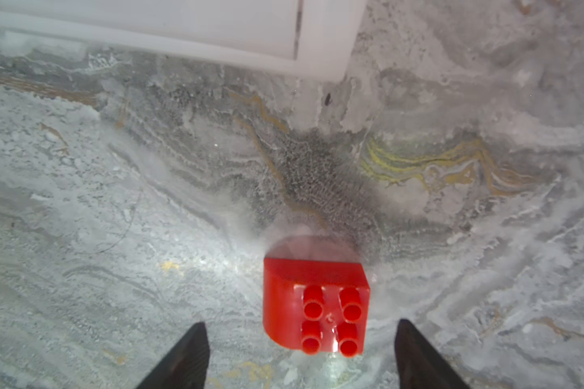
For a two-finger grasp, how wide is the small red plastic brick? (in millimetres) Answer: 47 mm
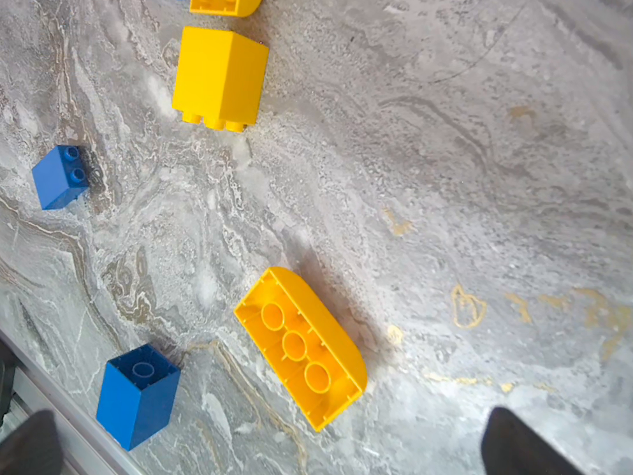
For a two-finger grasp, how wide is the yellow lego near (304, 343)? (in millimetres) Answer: 38 mm
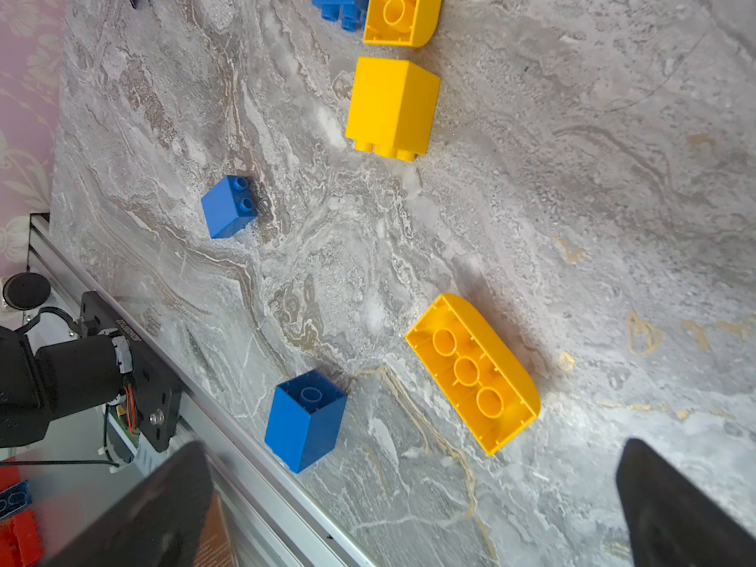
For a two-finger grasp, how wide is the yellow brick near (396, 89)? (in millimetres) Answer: 43 mm
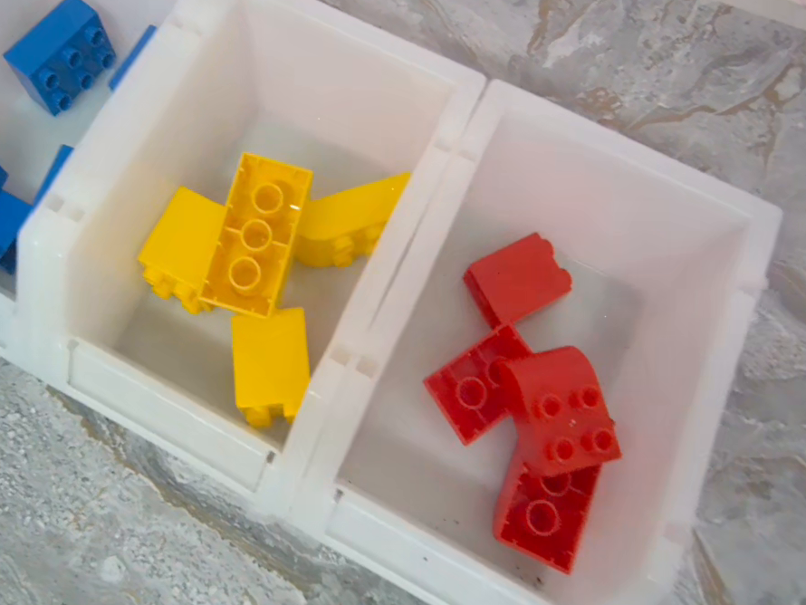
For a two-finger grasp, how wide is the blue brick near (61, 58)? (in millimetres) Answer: 49 mm
